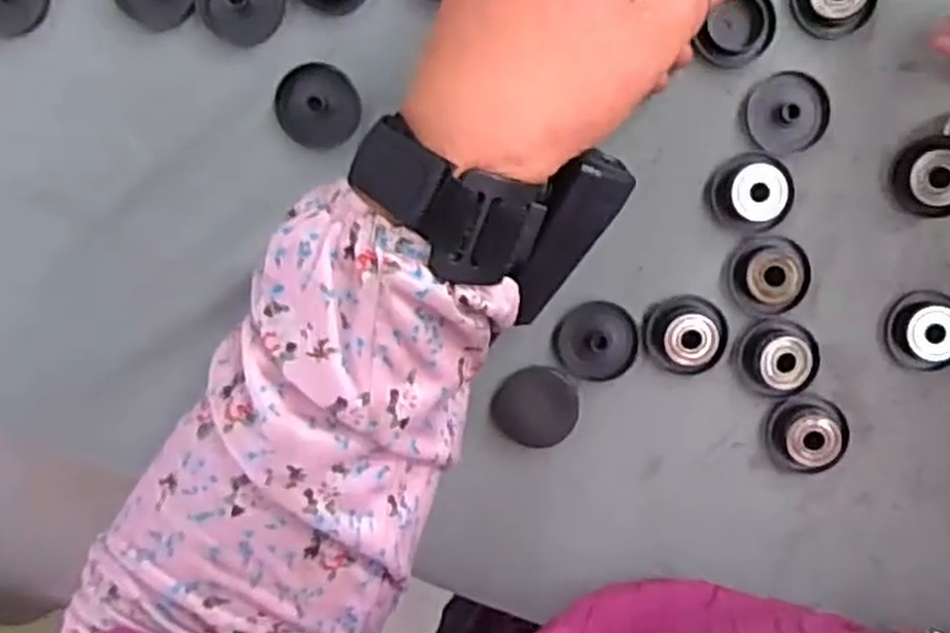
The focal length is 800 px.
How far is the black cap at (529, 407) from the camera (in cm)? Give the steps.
Endpoints: (489, 407), (580, 407)
Actual size ~ 3.8 cm
Apparent size = 580 - 489 = 91 px
Distance from the camera = focal length * actual size / apparent size = 800 * 3.8 / 91 = 33.4 cm
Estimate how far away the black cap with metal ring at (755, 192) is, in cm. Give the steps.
Endpoints: (706, 192), (794, 192)
Actual size ~ 3.5 cm
Apparent size = 794 - 706 = 88 px
Distance from the camera = focal length * actual size / apparent size = 800 * 3.5 / 88 = 31.8 cm
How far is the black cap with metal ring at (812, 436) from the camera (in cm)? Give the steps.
Endpoints: (764, 436), (850, 436)
Actual size ~ 3.6 cm
Apparent size = 850 - 764 = 86 px
Distance from the camera = focal length * actual size / apparent size = 800 * 3.6 / 86 = 33.5 cm
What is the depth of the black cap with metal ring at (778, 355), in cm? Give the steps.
Endpoints: (737, 360), (820, 360)
Actual size ~ 3.4 cm
Apparent size = 820 - 737 = 83 px
Distance from the camera = focal length * actual size / apparent size = 800 * 3.4 / 83 = 32.8 cm
